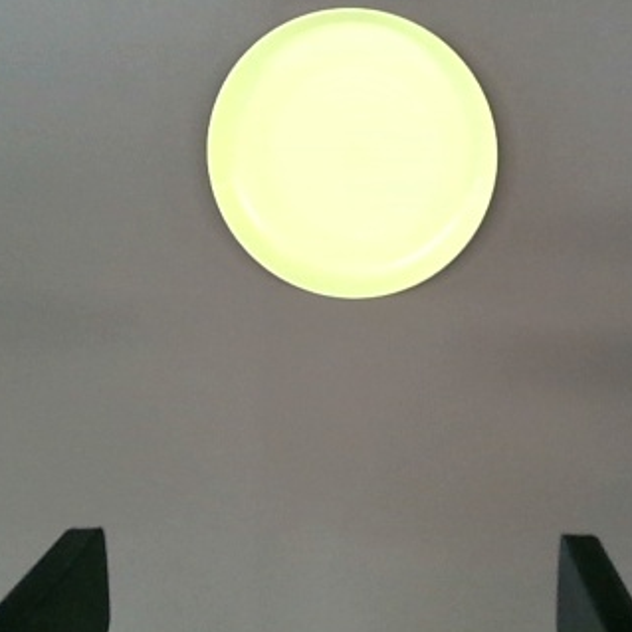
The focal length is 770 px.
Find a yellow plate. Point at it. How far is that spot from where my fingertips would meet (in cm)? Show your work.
Where the fingertips would meet: pixel (340, 553), depth ≈ 16.4 cm
Yellow plate: pixel (353, 133), depth ≈ 50.1 cm
Ahead = object depth - fingertip depth = 50.1 - 16.4 = 33.7 cm
Right of the fingertips ≈ -1.4 cm
Down from the fingertips ≈ -15.2 cm
Straight-line distance = sqrt(ahead^2 + right^2 + down^2) = sqrt(33.7^2 + (-1.4)^2 + (-15.2)^2) = 37.0 cm
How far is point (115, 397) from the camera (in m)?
0.563
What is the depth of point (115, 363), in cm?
55.6
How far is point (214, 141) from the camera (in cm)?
49.4
